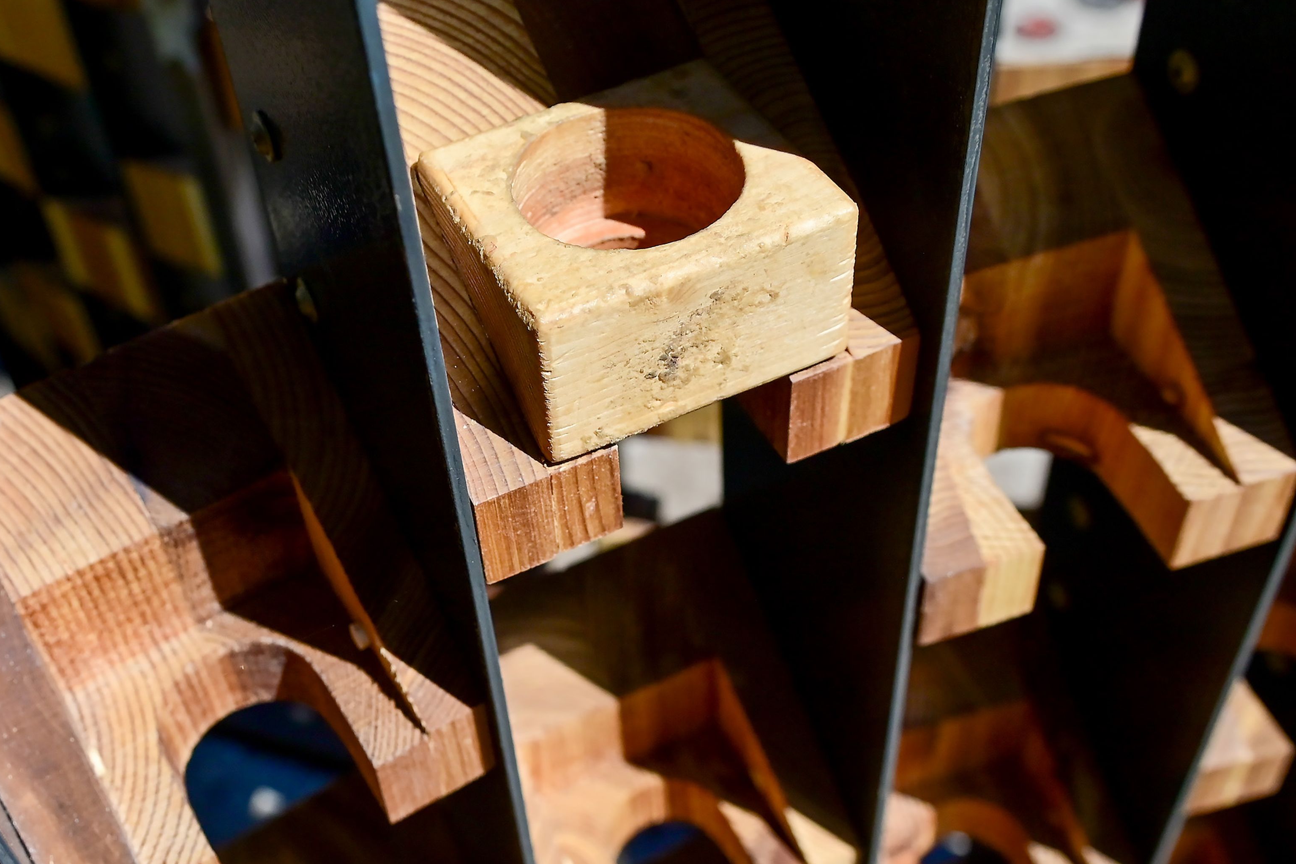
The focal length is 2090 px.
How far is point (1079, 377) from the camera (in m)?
0.607
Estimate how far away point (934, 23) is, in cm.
48.4
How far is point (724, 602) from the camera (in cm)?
69.2
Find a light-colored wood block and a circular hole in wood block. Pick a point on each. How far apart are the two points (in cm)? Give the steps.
Light-colored wood block: pixel (641, 262), depth ≈ 48.2 cm
Circular hole in wood block: pixel (628, 178), depth ≈ 54.3 cm
Offset across the image ≈ 2.7 cm
Depth offset = 54.3 − 48.2 = 6.1 cm
Total distance = √(offset across the image² + depth offset²) = √(2.7² + 6.1²) = 6.7 cm
